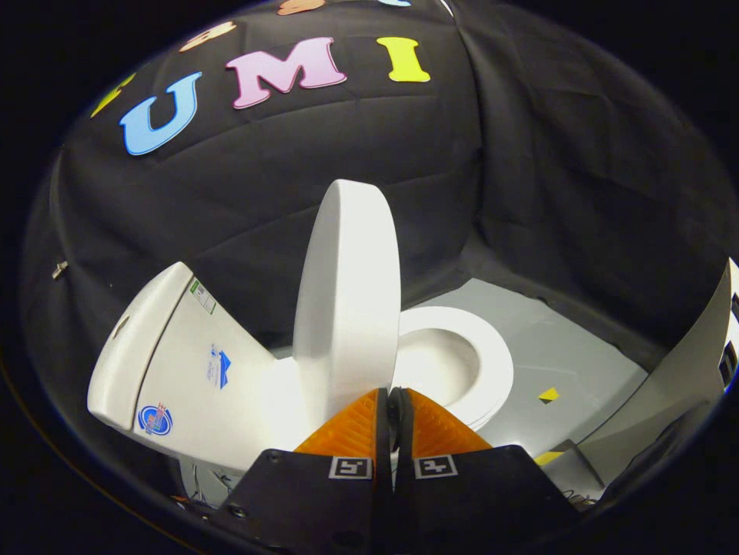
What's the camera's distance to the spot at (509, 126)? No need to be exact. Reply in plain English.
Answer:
713 millimetres from the camera.
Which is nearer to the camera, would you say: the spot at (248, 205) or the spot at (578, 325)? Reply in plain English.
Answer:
Should be the spot at (248, 205).
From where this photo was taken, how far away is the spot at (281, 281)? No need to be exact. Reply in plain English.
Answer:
889 millimetres.
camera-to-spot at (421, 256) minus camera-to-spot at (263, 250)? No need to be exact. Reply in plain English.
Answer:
by 274 millimetres
